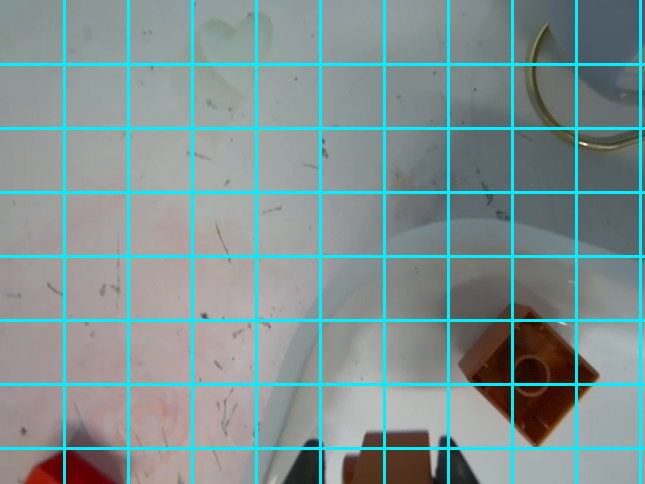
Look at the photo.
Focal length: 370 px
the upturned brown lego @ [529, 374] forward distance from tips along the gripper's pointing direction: 0.03 m
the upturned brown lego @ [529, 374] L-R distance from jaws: 0.06 m to the right
